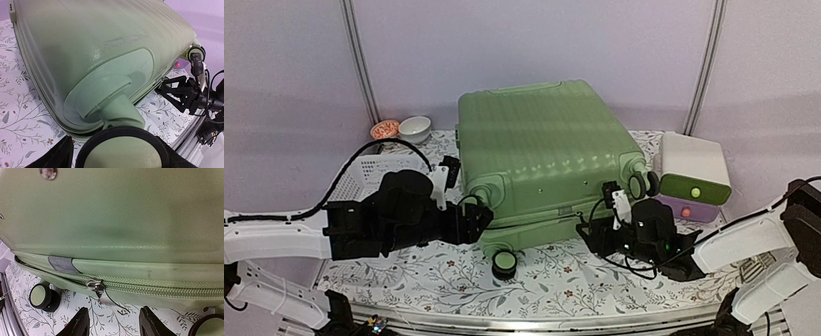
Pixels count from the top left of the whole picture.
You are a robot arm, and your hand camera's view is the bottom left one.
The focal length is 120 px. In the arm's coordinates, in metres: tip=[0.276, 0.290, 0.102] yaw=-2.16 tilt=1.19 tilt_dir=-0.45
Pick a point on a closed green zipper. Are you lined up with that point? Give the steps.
Closed green zipper: pixel (157, 289)
Going straight down, the gripper lands at: (135, 323)
Offset right in the image: about 0.039 m
Offset up in the image: about 0.004 m
Image right, in the arm's axes = (cos(yaw), sin(yaw)) = (cos(-2.16), sin(-2.16)) = (-0.556, -0.831)
Image up, in the arm's axes = (-sin(yaw), cos(yaw)) = (0.831, -0.556)
Move = offset right * image right + offset up * image up = 0.039 * (-0.556, -0.831) + 0.004 * (0.831, -0.556) = (-0.018, -0.035) m
Target = tip + move = (0.276, 0.290) + (-0.018, -0.035) = (0.258, 0.255) m
Distance to move = sqrt((-0.018)^2 + (-0.035)^2) = 0.039 m
Lined up (within 0.02 m)? 0.039 >= 0.02, so no
